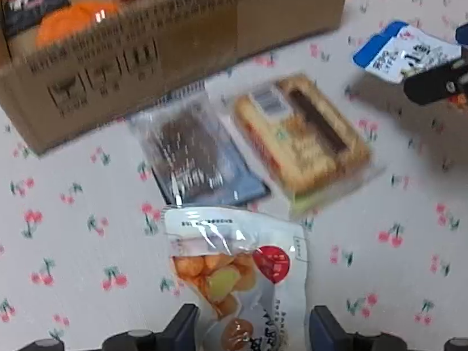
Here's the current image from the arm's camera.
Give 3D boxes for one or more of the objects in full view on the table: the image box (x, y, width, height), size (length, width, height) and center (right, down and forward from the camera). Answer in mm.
- clear plastic snack package: [226, 73, 156, 145], [81, 61, 19], [38, -21, 248] mm

